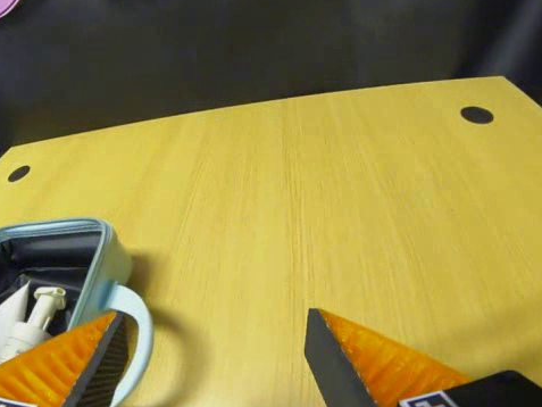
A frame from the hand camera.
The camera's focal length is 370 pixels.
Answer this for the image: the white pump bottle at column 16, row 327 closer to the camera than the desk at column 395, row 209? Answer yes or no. yes
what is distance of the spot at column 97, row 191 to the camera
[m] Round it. I'd say 0.53 m.
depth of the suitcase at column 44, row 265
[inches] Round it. Depth: 15 in.
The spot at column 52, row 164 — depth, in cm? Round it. About 62 cm from the camera.
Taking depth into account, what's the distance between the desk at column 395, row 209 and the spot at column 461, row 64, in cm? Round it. It comes to 45 cm.
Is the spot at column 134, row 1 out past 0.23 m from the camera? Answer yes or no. yes
